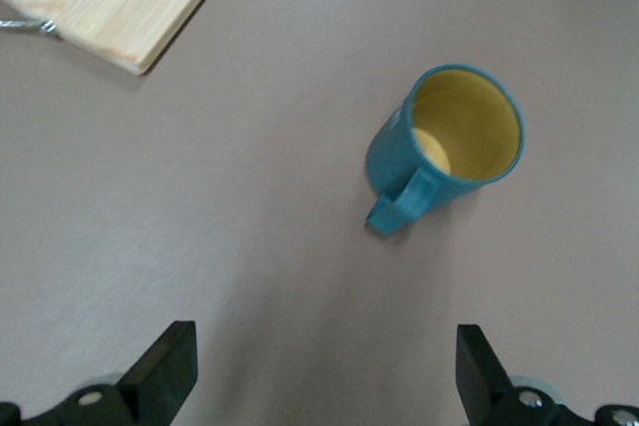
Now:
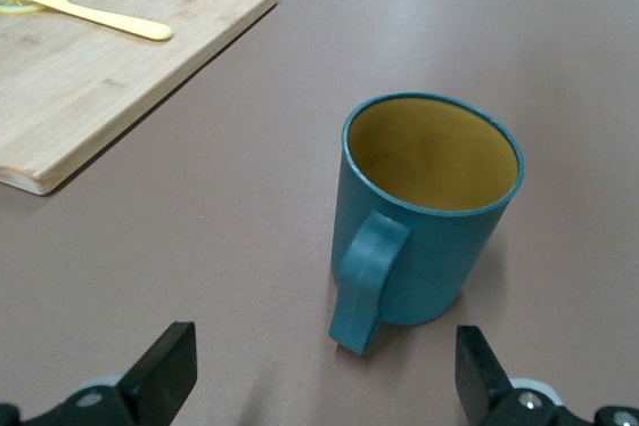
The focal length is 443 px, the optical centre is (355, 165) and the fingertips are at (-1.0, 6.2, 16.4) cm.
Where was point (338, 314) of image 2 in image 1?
[377, 216]
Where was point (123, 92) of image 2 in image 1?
out of view
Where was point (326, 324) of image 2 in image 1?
[360, 210]
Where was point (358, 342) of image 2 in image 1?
[384, 231]
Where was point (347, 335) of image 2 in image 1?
[380, 227]
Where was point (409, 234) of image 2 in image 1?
[439, 188]
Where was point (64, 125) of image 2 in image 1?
[147, 7]
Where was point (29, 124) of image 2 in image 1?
[115, 2]
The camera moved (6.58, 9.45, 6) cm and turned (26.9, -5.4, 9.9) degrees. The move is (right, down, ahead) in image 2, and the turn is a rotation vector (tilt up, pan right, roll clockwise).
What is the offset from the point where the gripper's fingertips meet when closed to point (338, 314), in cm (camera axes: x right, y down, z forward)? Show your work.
Match in image 1: (377, 216)
Lens distortion: small
Corrected for the turn = (377, 216) rotated by (-26.9, 5.4, -9.9) degrees = (459, 449)
Shift in y = 449 - 314 = 135 px
Pixels from centre = 449 - 165 = 284 px
Depth = (focal length * move down - pixels from centre * move ahead) / shift = (443 * 9.45 - 284 * 6) / 135 = (4186.35 - 1704) / 135 = 2482.35 / 135 = 18.4 cm
Right of the camera = (x - centre x) * depth / focal length = (338 - 355) * 18.4 / 443 = -0.7 cm
Down from the camera = (y - centre y) * depth / focal length = (314 - 165) * 18.4 / 443 = 6.2 cm
Offset = (right, down, depth) - fingertips = (-0.7, 6.2, 18.4) - (-1.0, 6.2, 16.4) = (0.3, 0.0, 2.0) cm
Would closing now pinch that exact spot? no
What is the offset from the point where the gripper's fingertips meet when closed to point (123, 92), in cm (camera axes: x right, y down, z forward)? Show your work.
Match in image 1: out of view, so can't triangulate
Estimated depth ~ 31.9 cm
Right of the camera ~ -16.9 cm
Down from the camera ~ -5.3 cm
Offset = (right, down, depth) - fingertips = (-16.9, -5.3, 31.9) - (-1.0, 6.2, 16.4) = (-15.9, -11.5, 15.5) cm
Would closing now pinch that exact spot? no
